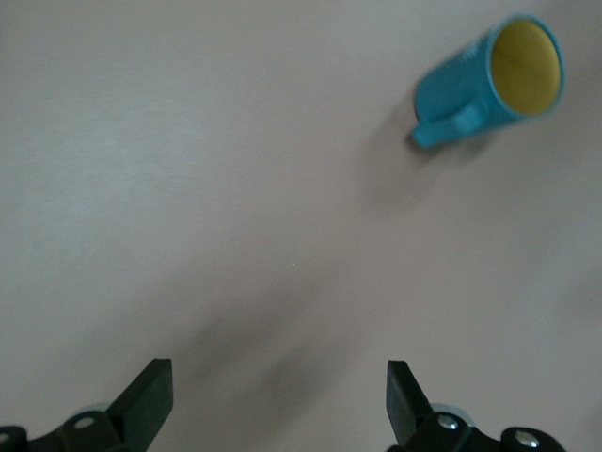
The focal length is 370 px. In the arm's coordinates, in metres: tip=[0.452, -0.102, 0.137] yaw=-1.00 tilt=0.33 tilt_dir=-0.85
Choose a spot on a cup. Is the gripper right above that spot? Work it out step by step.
Cup: pixel (504, 80)
Spot straight below the gripper: (236, 300)
Gap right in the picture ~ 0.233 m
Gap up in the picture ~ 0.183 m
Picture right, in the arm's axes = (cos(yaw), sin(yaw)) = (cos(-1.00), sin(-1.00)) = (0.540, -0.841)
Picture up, in the arm's axes = (-sin(yaw), cos(yaw)) = (0.841, 0.540)
Move = gap right * picture right + gap up * picture up = 0.233 * (0.540, -0.841) + 0.183 * (0.841, 0.540) = (0.280, -0.097) m
Target = tip + move = (0.452, -0.102) + (0.280, -0.097) = (0.732, -0.199) m
Length of the move = sqrt(0.280**2 + (-0.097)**2) = 0.296 m
Lined up (within 0.02 m)? 0.296 >= 0.02, so no
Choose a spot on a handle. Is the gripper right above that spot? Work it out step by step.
Handle: pixel (465, 121)
Spot straight below the gripper: (236, 300)
Gap right in the picture ~ 0.170 m
Gap up in the picture ~ 0.138 m
Picture right, in the arm's axes = (cos(yaw), sin(yaw)) = (cos(-1.00), sin(-1.00)) = (0.540, -0.841)
Picture up, in the arm's axes = (-sin(yaw), cos(yaw)) = (0.841, 0.540)
Move = gap right * picture right + gap up * picture up = 0.170 * (0.540, -0.841) + 0.138 * (0.841, 0.540) = (0.208, -0.068) m
Target = tip + move = (0.452, -0.102) + (0.208, -0.068) = (0.660, -0.170) m
Length of the move = sqrt(0.208**2 + (-0.068)**2) = 0.219 m
Lined up (within 0.02 m)? 0.219 >= 0.02, so no
